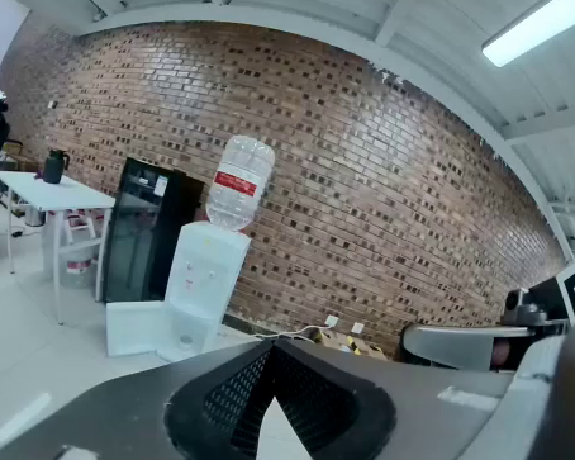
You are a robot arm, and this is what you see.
Question: What depth would a depth sensor at the camera report for pixel column 318, row 254?
a: 135 cm
b: 72 cm
c: 38 cm
Answer: a: 135 cm

Question: Estimate how far from the lens pixel column 376, row 175 is.
a: 288 cm
b: 87 cm
c: 130 cm
d: 193 cm
Answer: c: 130 cm

Question: Depth check: which is nearer the camera, pixel column 435, row 284 or pixel column 269, row 89?
a: pixel column 435, row 284
b: pixel column 269, row 89
Answer: b: pixel column 269, row 89

